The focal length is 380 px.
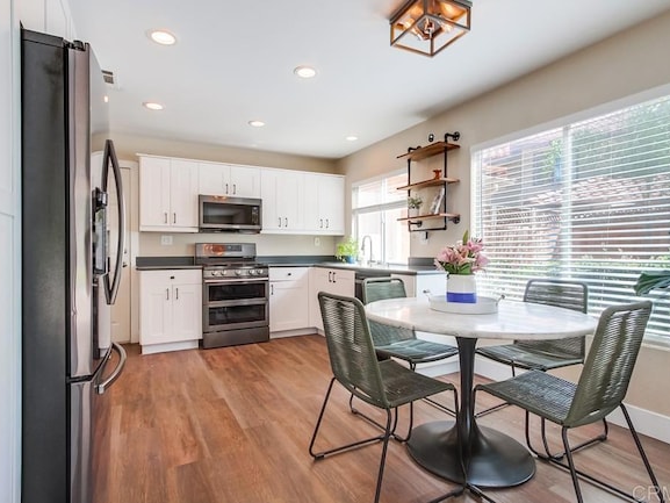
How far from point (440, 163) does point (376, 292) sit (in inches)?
71.0

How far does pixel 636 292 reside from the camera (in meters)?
1.91

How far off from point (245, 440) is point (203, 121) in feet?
10.4

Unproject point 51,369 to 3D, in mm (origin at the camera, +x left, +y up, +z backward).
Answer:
(891, -372, -1192)

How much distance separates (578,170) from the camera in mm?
2676

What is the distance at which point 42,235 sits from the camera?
1.19 metres

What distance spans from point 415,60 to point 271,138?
7.65ft

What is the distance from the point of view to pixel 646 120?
90.8 inches

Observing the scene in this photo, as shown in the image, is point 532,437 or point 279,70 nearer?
point 532,437

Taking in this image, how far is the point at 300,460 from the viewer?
1981mm

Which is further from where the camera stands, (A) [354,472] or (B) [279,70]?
(B) [279,70]

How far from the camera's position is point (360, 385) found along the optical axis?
5.62ft

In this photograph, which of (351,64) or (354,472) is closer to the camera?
(354,472)

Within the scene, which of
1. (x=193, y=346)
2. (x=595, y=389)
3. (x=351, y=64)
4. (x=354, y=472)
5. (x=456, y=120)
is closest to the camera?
(x=595, y=389)

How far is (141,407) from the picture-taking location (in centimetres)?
267

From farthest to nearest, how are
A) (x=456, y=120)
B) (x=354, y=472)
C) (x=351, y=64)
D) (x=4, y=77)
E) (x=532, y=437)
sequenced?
(x=456, y=120), (x=351, y=64), (x=532, y=437), (x=354, y=472), (x=4, y=77)

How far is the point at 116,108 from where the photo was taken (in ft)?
12.0

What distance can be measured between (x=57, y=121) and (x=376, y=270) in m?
2.90

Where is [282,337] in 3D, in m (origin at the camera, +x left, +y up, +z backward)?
(0.66, -1.08, -4.77)

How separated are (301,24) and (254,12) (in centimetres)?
28

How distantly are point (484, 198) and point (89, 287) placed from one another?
3.07 meters

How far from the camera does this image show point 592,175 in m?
2.59

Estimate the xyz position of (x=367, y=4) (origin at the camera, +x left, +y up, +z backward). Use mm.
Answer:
(-179, 1367, -2104)
